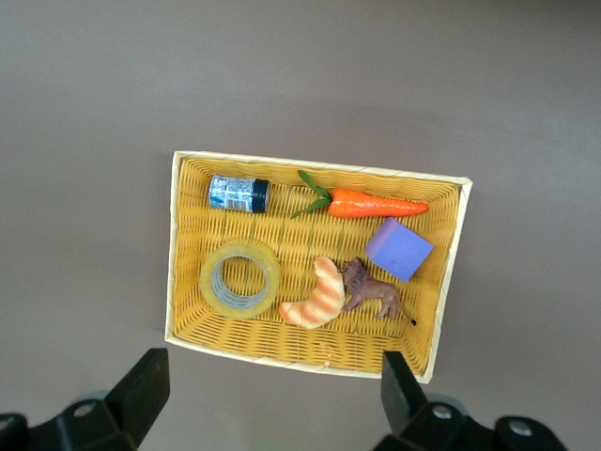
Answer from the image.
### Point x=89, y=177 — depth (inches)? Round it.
22

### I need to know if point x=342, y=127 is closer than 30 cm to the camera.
No.

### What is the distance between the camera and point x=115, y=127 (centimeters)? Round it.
54

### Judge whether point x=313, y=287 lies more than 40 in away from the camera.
No.

